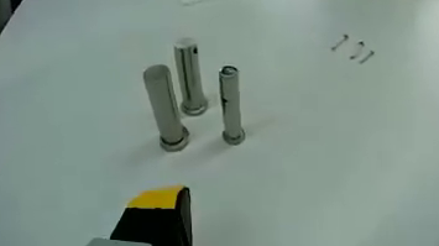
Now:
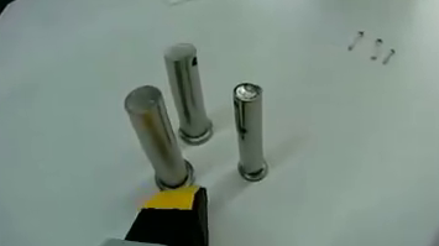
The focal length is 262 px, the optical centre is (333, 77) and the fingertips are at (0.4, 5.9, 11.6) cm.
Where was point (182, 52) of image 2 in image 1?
[186, 43]
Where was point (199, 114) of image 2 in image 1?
[197, 92]
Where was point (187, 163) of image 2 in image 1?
[184, 129]
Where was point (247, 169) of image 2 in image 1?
[229, 135]
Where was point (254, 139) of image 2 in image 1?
[233, 108]
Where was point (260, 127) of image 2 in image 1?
[238, 98]
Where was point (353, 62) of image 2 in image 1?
[335, 61]
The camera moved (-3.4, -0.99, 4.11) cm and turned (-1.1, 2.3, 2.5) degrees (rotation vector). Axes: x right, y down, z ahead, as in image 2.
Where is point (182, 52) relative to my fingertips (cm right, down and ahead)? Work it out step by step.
Match in image 1: (186, 43)
Lens distortion: too large to triangulate
Depth ≈ 12.6 cm
Right of the camera ≈ -8.3 cm
Down from the camera ≈ -1.4 cm
Offset = (right, down, depth) - fingertips = (-8.3, -1.4, 12.6) - (0.4, 5.9, 11.6) = (-8.7, -7.3, 1.0) cm
If I closed now, would that point be between the fingertips? no
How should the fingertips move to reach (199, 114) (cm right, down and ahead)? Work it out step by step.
Match in image 1: (197, 92)
Lens distortion: too large to triangulate
Depth ≈ 14.8 cm
Right of the camera ≈ -8.4 cm
Down from the camera ≈ 2.3 cm
Offset = (right, down, depth) - fingertips = (-8.4, 2.3, 14.8) - (0.4, 5.9, 11.6) = (-8.8, -3.6, 3.2) cm
If I closed now, would that point be between the fingertips? no
